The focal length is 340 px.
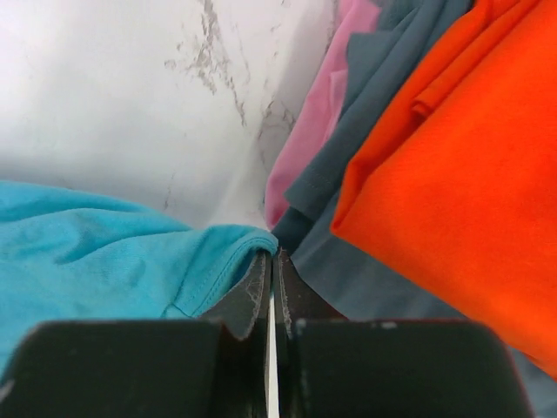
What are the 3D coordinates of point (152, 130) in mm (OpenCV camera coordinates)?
(-72, -46, 197)

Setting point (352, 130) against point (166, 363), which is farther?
point (352, 130)

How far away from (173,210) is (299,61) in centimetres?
13.5

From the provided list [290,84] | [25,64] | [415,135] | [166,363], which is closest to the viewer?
[166,363]

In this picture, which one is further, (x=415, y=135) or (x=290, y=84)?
(x=290, y=84)

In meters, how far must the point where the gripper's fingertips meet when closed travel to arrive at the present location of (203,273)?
0.040

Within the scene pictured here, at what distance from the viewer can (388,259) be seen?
15.0 cm

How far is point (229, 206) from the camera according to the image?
229mm

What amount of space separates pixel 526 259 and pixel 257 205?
0.156 metres

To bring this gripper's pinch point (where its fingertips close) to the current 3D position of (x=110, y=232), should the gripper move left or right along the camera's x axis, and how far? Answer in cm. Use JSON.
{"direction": "left", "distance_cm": 8.3}

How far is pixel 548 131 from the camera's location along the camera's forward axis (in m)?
0.162

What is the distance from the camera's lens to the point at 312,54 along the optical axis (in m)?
0.244

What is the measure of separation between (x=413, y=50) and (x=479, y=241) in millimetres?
96

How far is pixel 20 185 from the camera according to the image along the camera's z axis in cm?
16.0

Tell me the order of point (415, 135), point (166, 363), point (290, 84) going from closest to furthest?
point (166, 363)
point (415, 135)
point (290, 84)

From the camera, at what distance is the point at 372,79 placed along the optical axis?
16.6 cm

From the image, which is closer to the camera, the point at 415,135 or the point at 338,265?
the point at 415,135

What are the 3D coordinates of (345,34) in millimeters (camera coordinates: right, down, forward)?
(43, -110, 212)

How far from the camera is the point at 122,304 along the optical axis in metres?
0.173

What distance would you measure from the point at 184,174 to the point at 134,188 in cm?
3.0

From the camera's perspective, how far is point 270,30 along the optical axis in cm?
22.5

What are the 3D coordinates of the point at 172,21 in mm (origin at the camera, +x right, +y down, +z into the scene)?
(-60, -108, 194)

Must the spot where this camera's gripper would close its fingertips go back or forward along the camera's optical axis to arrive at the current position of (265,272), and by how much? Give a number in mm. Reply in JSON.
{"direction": "back", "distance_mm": 35}

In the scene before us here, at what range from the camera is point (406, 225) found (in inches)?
5.52

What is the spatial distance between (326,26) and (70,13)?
0.164 metres

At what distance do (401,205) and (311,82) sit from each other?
14.4 cm

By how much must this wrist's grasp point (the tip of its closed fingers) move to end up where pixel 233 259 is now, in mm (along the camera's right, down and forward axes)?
(-17, 2, 3)
